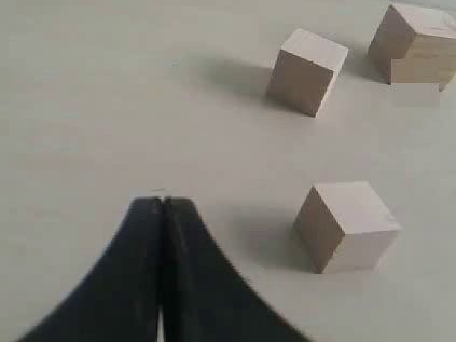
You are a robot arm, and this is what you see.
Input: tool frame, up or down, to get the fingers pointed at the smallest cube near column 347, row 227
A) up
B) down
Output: B
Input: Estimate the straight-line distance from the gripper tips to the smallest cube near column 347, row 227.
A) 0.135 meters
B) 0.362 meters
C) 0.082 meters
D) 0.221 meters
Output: D
